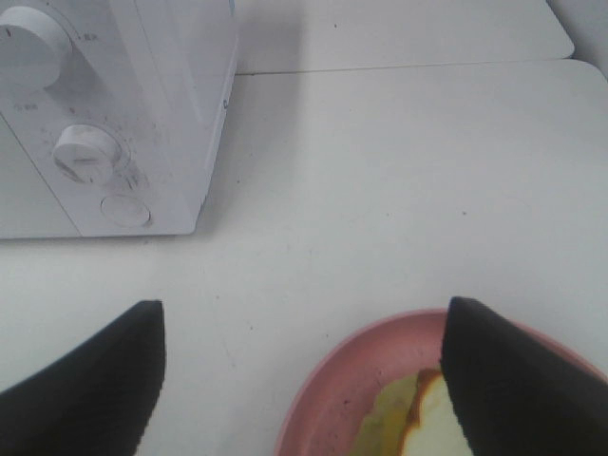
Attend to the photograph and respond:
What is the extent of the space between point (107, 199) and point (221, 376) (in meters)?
0.151

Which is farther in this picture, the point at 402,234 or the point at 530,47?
the point at 530,47

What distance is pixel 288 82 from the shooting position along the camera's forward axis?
1.773 feet

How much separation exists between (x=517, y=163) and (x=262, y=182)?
0.764 ft

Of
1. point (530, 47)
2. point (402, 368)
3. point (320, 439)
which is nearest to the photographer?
point (320, 439)

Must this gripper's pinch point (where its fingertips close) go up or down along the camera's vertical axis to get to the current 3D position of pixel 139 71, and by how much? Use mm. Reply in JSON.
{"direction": "up", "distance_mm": 111}

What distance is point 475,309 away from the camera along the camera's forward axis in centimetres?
10.9

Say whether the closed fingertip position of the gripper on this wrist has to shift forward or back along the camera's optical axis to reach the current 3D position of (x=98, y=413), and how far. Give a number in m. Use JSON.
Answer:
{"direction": "back", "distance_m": 0.037}

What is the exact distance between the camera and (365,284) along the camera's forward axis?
1.167ft

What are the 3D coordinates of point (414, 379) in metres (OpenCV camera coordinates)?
(0.062, 0.095, 0.266)

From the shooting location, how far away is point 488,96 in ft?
1.654

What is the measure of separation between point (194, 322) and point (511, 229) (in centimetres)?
25.8

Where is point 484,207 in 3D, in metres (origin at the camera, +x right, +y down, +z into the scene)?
(0.151, -0.002, 0.401)

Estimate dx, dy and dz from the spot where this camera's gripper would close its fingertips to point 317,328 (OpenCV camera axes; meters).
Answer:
(0.009, 0.052, 0.213)

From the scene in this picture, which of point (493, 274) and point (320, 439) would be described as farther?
point (493, 274)

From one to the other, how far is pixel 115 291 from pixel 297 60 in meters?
0.343

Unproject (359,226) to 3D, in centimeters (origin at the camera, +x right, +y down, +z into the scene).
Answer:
(4.6, 1.4, 39.4)

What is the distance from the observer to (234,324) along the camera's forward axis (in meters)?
0.339

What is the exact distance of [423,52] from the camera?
22.25 inches

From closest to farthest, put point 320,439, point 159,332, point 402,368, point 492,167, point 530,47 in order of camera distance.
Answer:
point 159,332 → point 320,439 → point 402,368 → point 492,167 → point 530,47

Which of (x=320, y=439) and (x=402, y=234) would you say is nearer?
(x=320, y=439)

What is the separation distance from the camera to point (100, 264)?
38.4 cm

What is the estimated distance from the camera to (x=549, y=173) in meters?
0.425

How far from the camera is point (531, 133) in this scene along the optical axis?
462 millimetres

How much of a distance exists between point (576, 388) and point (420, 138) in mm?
406

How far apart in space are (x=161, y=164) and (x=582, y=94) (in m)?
0.435

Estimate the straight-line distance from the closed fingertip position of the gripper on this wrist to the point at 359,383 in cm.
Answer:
19.6
